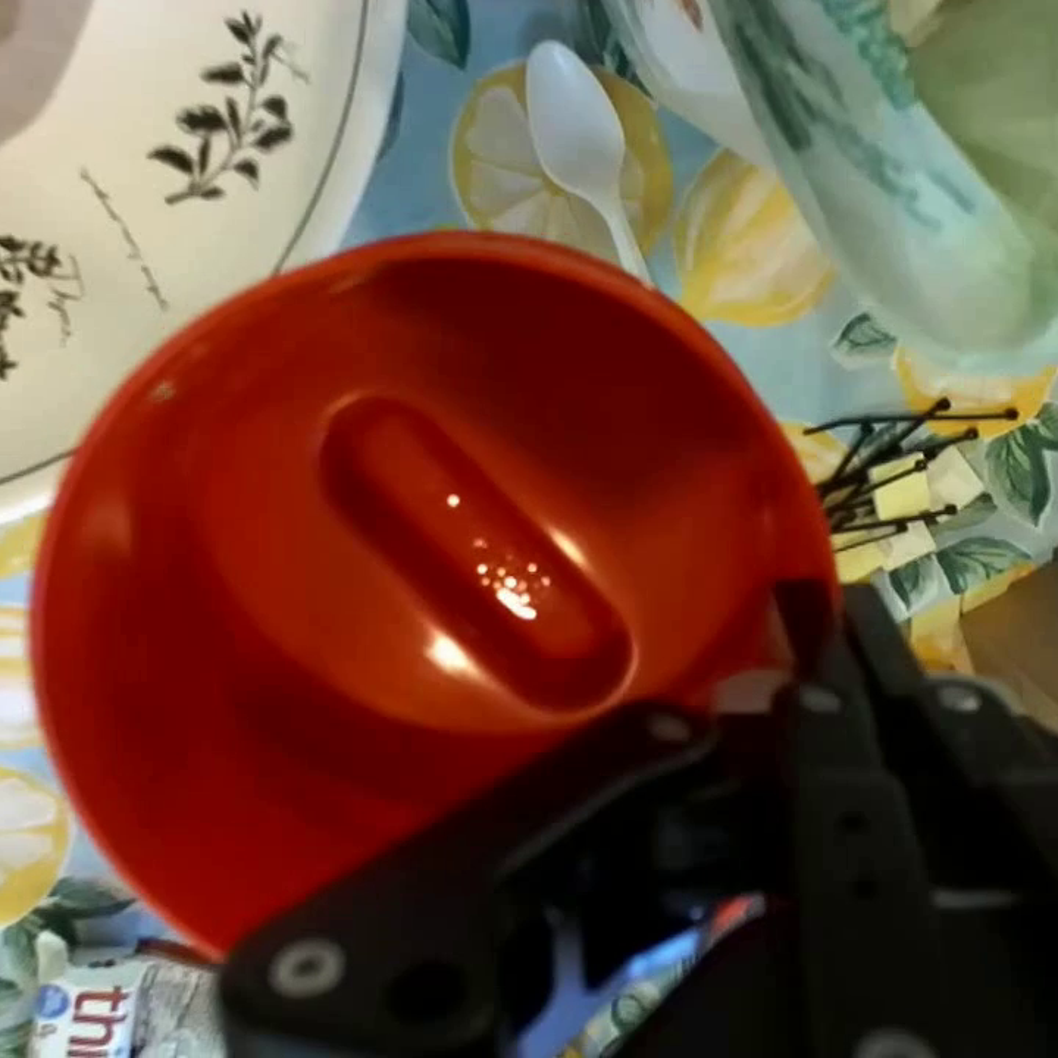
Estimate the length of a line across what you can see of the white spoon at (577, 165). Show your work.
Physical span ≈ 2.8 cm
Endpoints: (545, 174), (625, 154)
Apparent span = sqrt((625 - 545)^2 + (174 - 154)^2) = 82 px
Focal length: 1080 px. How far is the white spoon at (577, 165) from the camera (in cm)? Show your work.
Depth = focal length * physical span / apparent span = 1080 * 2.8 / 82 = 36.9 cm
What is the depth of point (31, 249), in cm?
32.2
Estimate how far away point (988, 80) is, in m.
0.236
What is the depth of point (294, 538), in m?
0.195
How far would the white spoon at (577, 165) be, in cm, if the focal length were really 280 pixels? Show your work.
Depth = focal length * physical span / apparent span = 280 * 2.8 / 82 = 9.6 cm
